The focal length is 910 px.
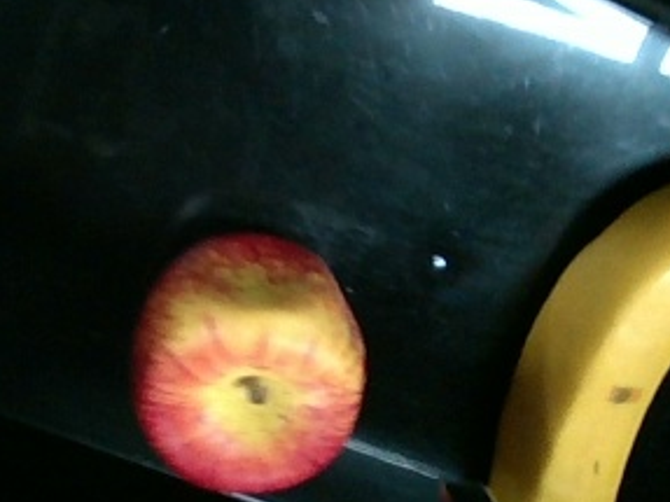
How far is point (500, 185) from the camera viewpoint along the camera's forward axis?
1.041 feet

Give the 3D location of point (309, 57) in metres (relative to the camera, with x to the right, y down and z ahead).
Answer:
(-0.009, -0.063, 0.293)

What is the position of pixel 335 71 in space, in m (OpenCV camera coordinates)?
(0.000, -0.059, 0.296)

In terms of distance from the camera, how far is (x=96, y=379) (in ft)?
1.051

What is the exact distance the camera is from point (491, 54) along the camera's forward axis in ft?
0.991

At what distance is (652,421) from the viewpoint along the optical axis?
1.168 ft

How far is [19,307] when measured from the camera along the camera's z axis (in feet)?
1.008

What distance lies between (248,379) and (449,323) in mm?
99

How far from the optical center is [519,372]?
0.328m

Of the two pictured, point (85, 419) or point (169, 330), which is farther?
point (85, 419)

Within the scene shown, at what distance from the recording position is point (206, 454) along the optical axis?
0.867ft

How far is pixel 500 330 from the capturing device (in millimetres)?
336

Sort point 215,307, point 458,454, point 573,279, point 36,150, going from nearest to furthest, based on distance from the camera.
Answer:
point 215,307, point 36,150, point 573,279, point 458,454

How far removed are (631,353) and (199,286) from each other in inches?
5.48

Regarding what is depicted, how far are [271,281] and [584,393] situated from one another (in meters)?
0.110

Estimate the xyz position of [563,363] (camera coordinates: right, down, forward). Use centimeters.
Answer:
(7.4, 3.6, 30.9)

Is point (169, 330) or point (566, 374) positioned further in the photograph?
point (566, 374)

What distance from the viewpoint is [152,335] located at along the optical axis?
26.2 cm

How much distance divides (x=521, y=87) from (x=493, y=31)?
0.021 m

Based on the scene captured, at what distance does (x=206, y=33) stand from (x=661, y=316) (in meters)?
0.169

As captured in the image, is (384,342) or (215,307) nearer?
(215,307)

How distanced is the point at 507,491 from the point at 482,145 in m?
0.121

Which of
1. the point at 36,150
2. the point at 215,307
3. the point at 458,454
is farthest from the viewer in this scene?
the point at 458,454
